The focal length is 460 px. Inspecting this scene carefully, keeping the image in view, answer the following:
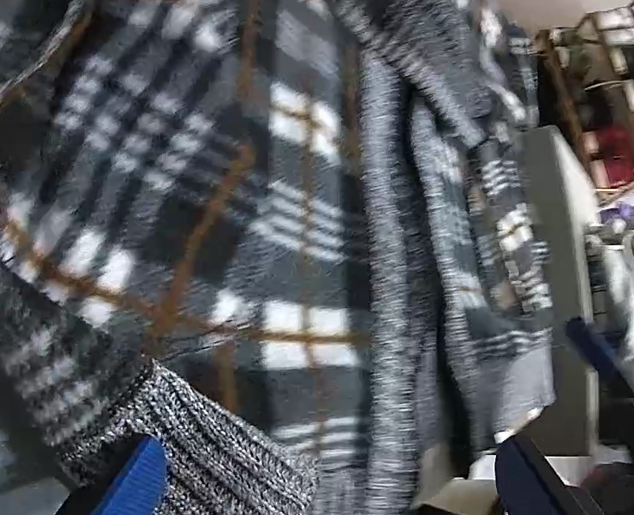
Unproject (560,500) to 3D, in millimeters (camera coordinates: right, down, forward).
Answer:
(51, 49, 75)

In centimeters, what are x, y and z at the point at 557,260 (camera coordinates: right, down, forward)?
(28.8, -0.4, 49.7)

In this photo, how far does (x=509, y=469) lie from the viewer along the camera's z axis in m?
0.096

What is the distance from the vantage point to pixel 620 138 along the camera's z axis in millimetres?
1245

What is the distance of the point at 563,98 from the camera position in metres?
1.364

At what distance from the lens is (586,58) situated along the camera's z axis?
1.314 meters

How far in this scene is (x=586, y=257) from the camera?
501 millimetres

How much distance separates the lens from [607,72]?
4.155 feet

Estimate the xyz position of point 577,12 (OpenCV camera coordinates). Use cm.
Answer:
(113.7, -114.7, 159.4)

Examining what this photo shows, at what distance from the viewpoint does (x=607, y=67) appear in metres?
1.263

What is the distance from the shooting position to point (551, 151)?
0.502 metres

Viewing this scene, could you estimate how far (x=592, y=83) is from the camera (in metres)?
1.307
